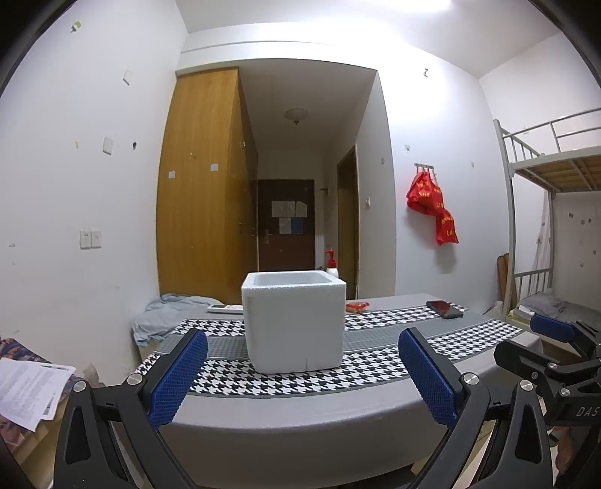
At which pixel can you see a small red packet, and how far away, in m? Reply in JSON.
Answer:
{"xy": [357, 307], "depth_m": 0.714}

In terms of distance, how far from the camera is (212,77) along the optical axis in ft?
4.761

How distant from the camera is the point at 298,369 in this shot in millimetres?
384

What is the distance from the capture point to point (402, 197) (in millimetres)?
1620

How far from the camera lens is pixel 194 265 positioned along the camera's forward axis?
1.621 metres

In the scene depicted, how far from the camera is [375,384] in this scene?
336mm

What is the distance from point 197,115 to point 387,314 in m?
1.954

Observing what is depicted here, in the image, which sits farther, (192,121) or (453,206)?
(453,206)

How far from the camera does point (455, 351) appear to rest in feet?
1.305

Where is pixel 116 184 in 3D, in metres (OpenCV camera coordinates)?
(-1.098, -0.456, 0.982)

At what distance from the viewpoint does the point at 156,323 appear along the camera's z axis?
116.6 cm

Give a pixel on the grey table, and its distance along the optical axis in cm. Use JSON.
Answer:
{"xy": [301, 421], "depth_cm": 25.7}

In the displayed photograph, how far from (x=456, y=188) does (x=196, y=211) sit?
2.202 m

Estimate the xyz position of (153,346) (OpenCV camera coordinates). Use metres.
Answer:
(-0.891, 0.504, 1.108)

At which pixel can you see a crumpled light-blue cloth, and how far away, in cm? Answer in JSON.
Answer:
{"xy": [165, 314], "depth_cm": 129.1}

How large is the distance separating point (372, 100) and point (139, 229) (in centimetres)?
227.8

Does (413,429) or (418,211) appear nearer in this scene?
(413,429)

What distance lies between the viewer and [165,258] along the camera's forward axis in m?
1.586

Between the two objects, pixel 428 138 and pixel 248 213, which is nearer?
pixel 428 138

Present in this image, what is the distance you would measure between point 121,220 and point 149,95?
0.967 meters

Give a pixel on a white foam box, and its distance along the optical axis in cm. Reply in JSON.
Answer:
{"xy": [295, 320], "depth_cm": 37.3}

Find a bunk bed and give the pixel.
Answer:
[553,170]
